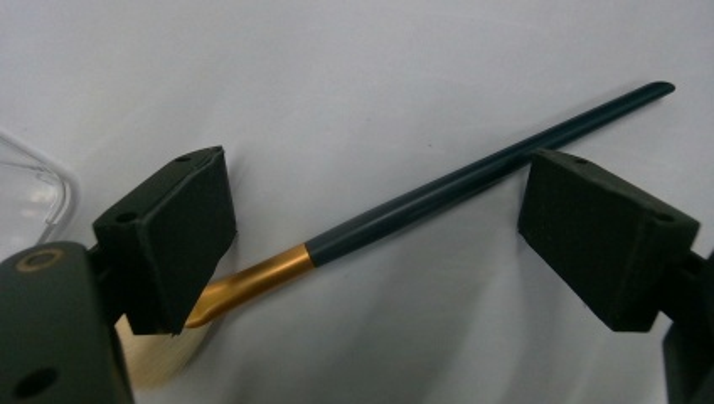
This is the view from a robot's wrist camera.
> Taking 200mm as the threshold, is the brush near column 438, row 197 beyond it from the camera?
Nope.
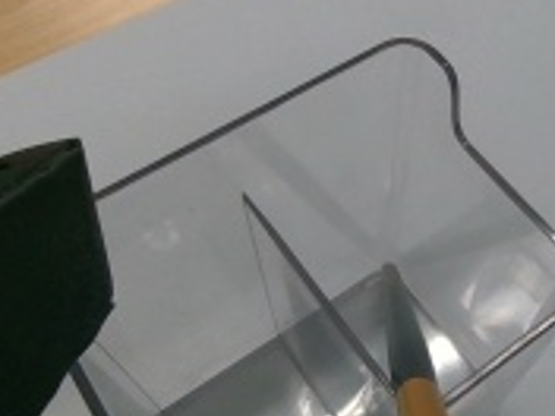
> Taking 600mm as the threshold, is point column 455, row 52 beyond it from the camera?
Nope.
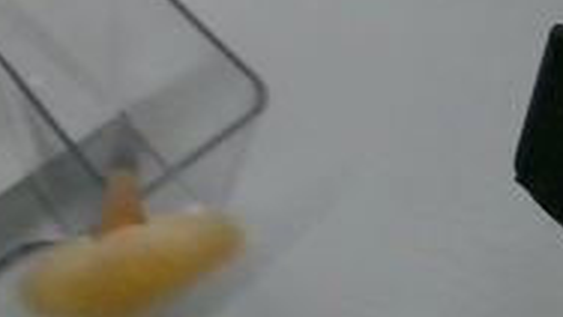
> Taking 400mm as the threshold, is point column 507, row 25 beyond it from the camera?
Nope.
